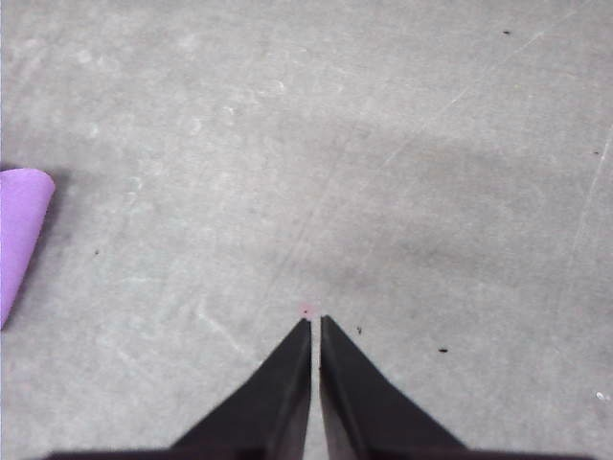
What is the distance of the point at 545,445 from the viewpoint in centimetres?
25.0

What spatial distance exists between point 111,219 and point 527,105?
313 mm

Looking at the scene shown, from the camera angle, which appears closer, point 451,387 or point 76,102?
point 451,387

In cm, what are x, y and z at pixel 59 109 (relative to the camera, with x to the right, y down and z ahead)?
(-20.6, -9.6, 35.3)

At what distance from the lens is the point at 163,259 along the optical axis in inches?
12.03

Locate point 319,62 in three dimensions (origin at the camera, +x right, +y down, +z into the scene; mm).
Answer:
(4, -131, 342)

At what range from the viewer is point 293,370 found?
92mm

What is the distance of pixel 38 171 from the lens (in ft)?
1.08

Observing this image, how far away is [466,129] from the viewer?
1.028 feet

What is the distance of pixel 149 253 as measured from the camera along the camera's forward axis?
30.8 centimetres

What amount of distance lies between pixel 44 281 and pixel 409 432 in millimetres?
316

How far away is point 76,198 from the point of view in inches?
12.87

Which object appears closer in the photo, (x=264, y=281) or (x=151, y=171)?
(x=264, y=281)

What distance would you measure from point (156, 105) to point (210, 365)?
205 mm

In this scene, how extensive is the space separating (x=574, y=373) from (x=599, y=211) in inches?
4.19

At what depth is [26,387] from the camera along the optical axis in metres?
0.29

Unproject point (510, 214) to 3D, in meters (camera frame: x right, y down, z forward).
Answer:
(0.132, -0.010, 0.292)

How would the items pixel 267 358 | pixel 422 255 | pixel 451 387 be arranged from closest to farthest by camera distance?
pixel 267 358 < pixel 451 387 < pixel 422 255

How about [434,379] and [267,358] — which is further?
[434,379]

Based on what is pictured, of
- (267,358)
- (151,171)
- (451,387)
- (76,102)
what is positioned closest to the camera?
(267,358)

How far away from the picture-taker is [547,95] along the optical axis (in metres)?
0.32

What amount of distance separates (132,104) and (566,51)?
13.20 inches

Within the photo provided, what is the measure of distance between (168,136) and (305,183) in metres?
0.12
